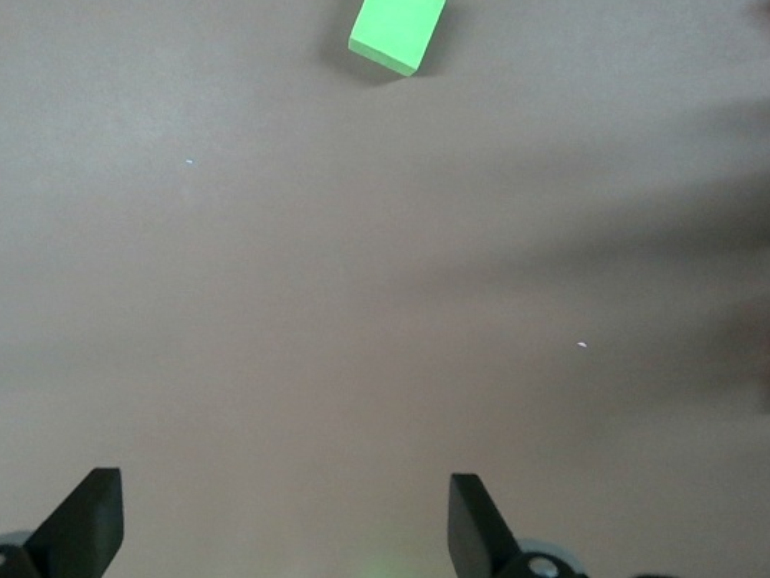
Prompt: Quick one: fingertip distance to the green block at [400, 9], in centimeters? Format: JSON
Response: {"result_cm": 40.3}

